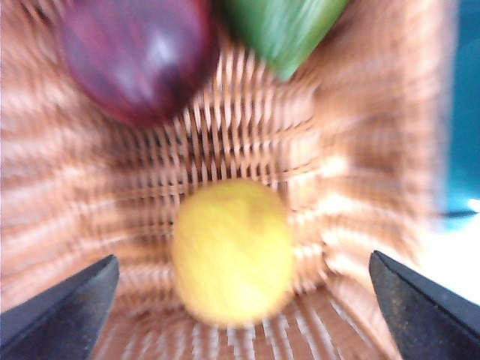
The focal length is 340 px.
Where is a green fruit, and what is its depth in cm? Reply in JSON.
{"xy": [281, 25], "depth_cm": 12.3}
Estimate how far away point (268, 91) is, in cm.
17.2
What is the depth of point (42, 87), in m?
0.164
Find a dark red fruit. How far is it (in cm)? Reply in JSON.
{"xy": [139, 56], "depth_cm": 11.3}
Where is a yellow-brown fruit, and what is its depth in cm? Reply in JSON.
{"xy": [233, 251], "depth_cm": 14.0}
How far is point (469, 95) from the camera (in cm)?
18.2
